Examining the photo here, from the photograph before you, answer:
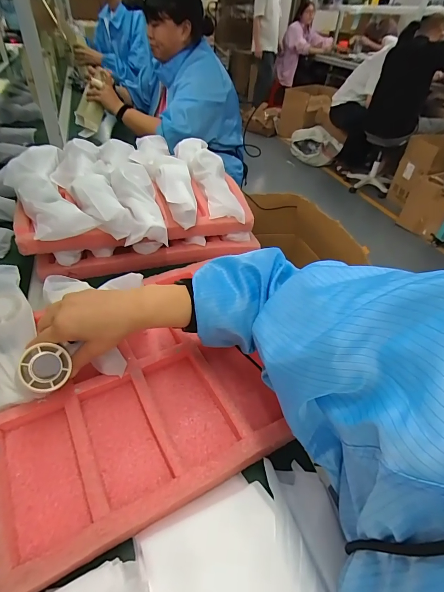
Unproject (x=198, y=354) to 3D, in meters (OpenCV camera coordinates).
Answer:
(-0.033, 0.080, 0.447)

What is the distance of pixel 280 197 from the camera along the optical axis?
52.11 inches

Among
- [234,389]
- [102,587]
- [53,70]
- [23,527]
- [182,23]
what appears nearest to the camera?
[102,587]

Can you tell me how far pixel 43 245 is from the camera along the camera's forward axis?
1.663ft

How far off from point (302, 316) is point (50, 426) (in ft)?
1.008

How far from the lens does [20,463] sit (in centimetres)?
34.3

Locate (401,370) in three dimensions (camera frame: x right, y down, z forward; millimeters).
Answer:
(101, 42, 190)

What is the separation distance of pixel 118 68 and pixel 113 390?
1695 millimetres

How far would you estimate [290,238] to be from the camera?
58.01 inches

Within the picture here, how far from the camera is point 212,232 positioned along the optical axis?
0.633 meters

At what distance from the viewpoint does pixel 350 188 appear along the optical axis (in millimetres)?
2502

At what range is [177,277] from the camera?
571 mm

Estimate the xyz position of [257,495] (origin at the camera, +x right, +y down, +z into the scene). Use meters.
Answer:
(0.035, 0.195, 0.324)

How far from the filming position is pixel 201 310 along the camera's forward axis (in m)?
0.361

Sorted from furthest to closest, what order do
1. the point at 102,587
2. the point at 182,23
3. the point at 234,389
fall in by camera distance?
the point at 182,23
the point at 234,389
the point at 102,587

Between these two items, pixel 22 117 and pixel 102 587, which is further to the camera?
pixel 22 117

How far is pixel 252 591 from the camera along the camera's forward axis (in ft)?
0.854

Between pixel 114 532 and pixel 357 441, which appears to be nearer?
pixel 357 441

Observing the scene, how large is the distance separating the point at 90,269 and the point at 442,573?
56.1cm

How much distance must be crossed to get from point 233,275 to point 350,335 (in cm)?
18.6

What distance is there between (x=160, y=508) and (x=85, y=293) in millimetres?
238

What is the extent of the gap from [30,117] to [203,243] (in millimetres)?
1010

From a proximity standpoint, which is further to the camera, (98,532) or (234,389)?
(234,389)
